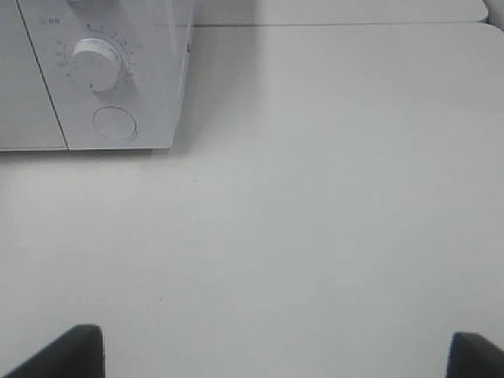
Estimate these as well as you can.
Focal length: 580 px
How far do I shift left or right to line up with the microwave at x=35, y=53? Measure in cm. left: 17.7 cm
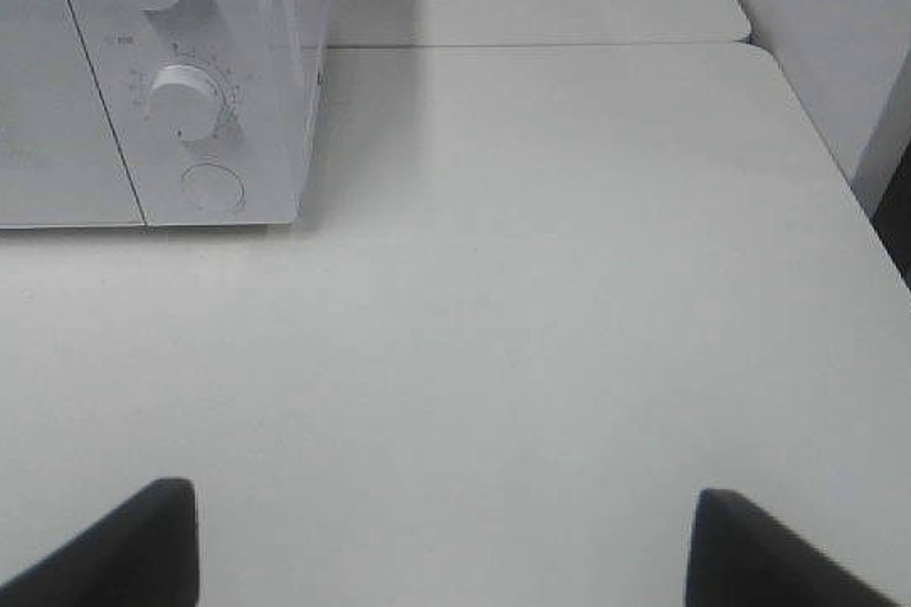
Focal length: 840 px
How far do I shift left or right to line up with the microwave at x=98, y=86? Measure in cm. left: 17.8 cm
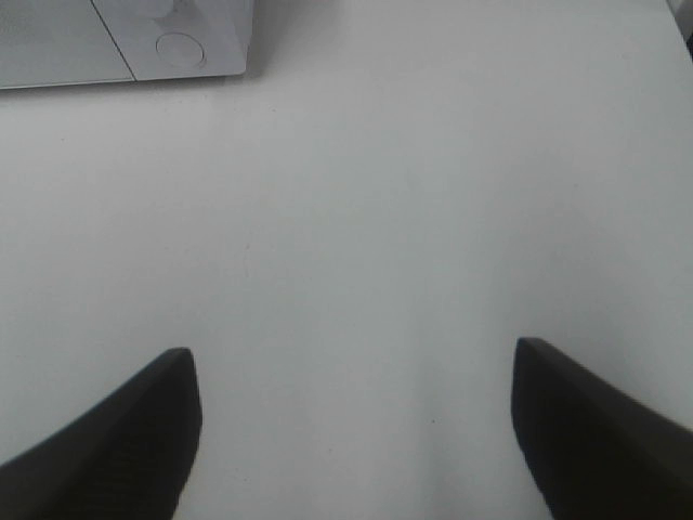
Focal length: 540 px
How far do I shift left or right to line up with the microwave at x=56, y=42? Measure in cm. left: 21.4 cm
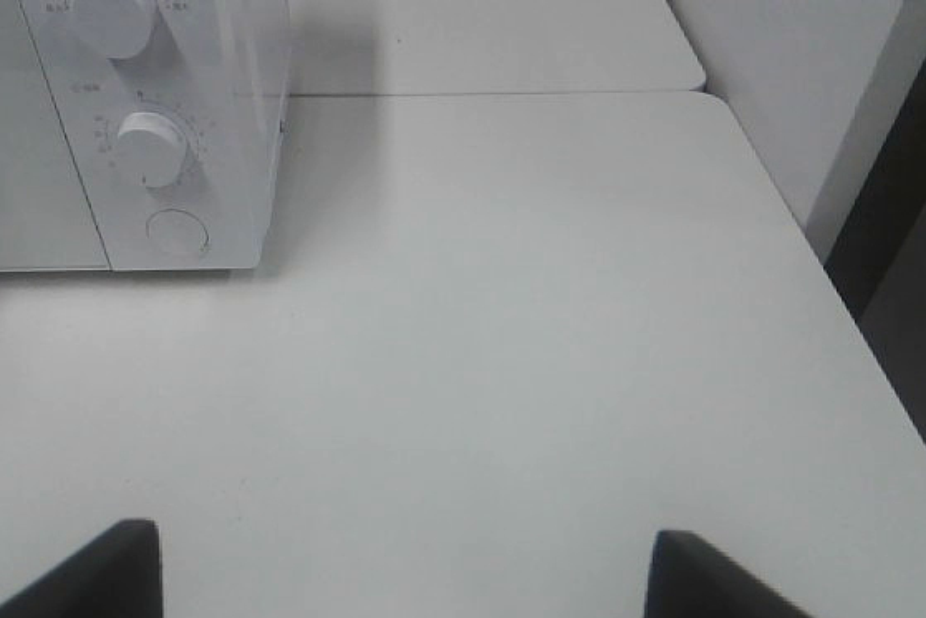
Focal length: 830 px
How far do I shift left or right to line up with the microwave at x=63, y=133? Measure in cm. left: 17.7 cm
